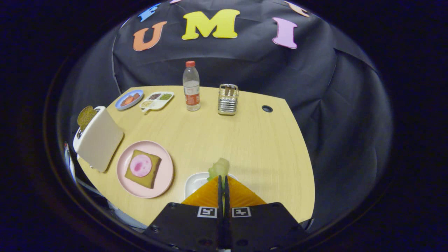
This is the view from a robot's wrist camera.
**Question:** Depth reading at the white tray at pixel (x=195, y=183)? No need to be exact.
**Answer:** about 246 mm

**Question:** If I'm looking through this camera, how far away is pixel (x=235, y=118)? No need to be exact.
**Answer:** about 449 mm

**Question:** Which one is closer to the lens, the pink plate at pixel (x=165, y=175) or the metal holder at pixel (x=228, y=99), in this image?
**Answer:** the pink plate

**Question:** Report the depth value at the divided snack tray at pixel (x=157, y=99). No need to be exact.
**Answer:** about 473 mm

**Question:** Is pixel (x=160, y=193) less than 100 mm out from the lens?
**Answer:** no

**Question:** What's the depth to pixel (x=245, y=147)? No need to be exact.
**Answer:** about 347 mm

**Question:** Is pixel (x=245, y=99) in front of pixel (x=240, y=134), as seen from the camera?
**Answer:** no

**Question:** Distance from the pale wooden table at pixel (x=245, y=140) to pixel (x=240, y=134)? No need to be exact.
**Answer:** about 35 mm

